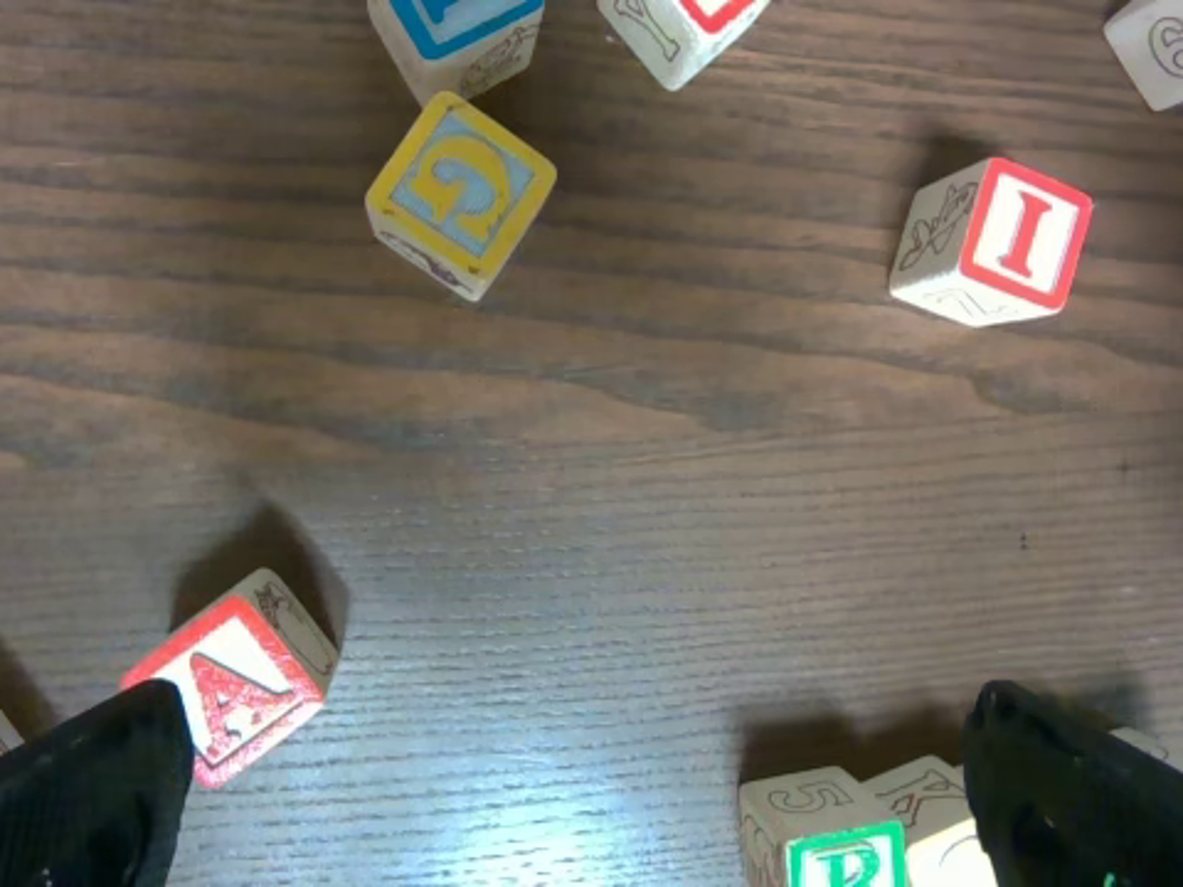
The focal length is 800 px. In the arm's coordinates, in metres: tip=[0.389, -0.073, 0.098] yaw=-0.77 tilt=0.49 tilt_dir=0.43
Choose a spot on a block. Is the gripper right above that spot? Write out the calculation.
Block: at (462, 186)
Spot straight below the gripper: (485, 578)
Gap right in the picture ≈ -0.009 m
Gap up in the picture ≈ 0.087 m
Picture right, in the arm's axes = (cos(yaw), sin(yaw)) = (cos(-0.77), sin(-0.77)) = (0.718, -0.696)
Picture up, in the arm's axes = (-sin(yaw), cos(yaw)) = (0.696, 0.718)
Move = gap right · picture right + gap up · picture up = -0.009 · (0.718, -0.696) + 0.087 · (0.696, 0.718) = (0.054, 0.069) m
New position = tip + move = (0.389, -0.073) + (0.054, 0.069) = (0.443, -0.004) m
Length of the move = √(0.054² + 0.069²) = 0.088 m
Lined up (within 0.02 m)? 0.088 ≥ 0.02, so no
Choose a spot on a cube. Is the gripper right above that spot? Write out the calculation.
Cube: at (999, 220)
Spot straight below the gripper: (485, 578)
Gap right in the picture ≈ 0.117 m
Gap up in the picture ≈ 0.088 m
Picture right, in the arm's axes = (cos(yaw), sin(yaw)) = (cos(-0.77), sin(-0.77)) = (0.718, -0.696)
Picture up, in the arm's axes = (-sin(yaw), cos(yaw)) = (0.696, 0.718)
Move = gap right · picture right + gap up · picture up = 0.117 · (0.718, -0.696) + 0.088 · (0.696, 0.718) = (0.145, -0.018) m
New position = tip + move = (0.389, -0.073) + (0.145, -0.018) = (0.534, -0.091) m
Length of the move = √(0.145² + (-0.018)²) = 0.146 m
Lined up (within 0.02 m)? 0.146 ≥ 0.02, so no
